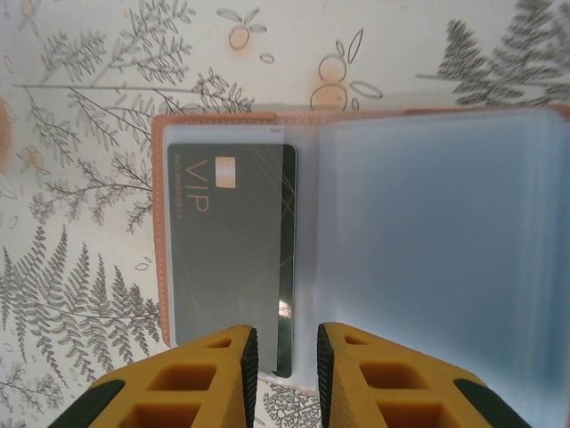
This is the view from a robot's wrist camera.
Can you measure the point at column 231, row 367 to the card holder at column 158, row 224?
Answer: About 10.4 cm.
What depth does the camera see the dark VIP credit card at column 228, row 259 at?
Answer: 13.5 cm, roughly.
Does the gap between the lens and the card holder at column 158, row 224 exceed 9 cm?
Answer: Yes.
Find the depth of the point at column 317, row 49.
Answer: About 11.7 cm.
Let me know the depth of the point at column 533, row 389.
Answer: It's roughly 9.6 cm from the lens.
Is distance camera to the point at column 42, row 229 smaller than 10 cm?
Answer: No.
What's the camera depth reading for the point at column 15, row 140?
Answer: Roughly 20.1 cm from the viewpoint.
